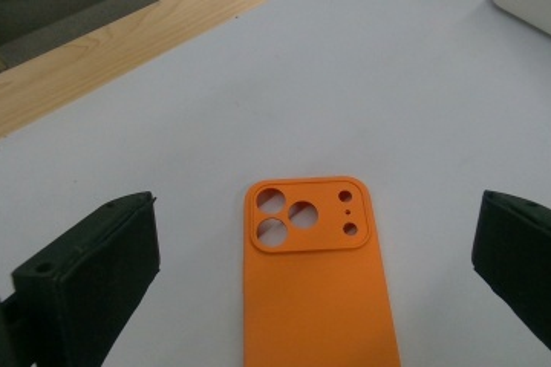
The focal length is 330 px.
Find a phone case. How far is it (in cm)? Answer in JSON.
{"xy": [316, 298], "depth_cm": 17.1}
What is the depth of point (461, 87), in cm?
24.7
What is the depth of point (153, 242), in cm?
8.5
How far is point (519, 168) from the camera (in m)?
0.215
